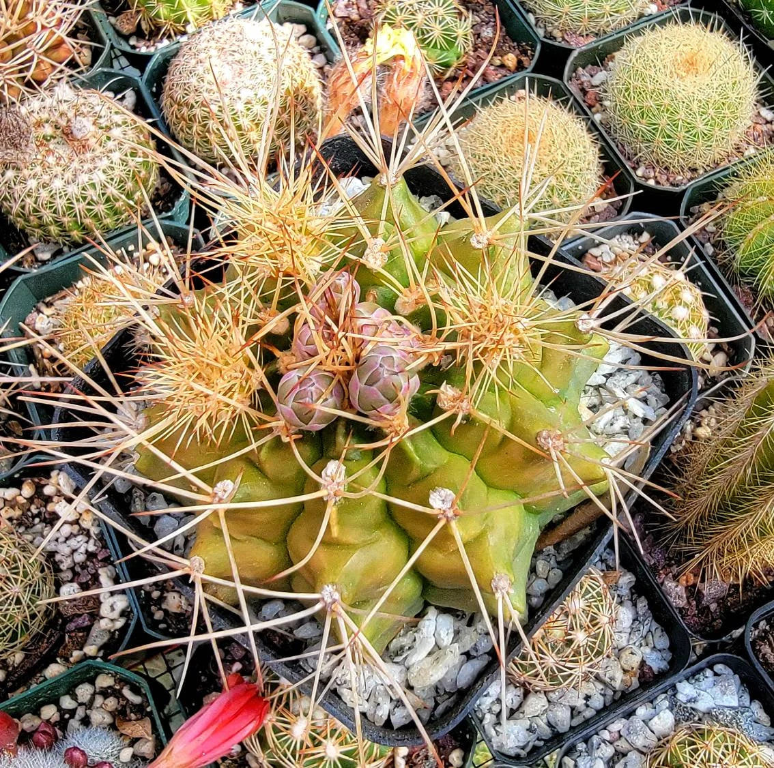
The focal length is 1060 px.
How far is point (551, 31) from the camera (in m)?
0.40
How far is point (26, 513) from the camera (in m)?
0.32
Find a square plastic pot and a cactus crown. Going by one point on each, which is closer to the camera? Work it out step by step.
Square plastic pot: pixel (583, 554), depth ≈ 26.2 cm
Cactus crown: pixel (241, 91), depth ≈ 32.3 cm
Depths: 26.2 < 32.3
Answer: square plastic pot
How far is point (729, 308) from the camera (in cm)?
34.7
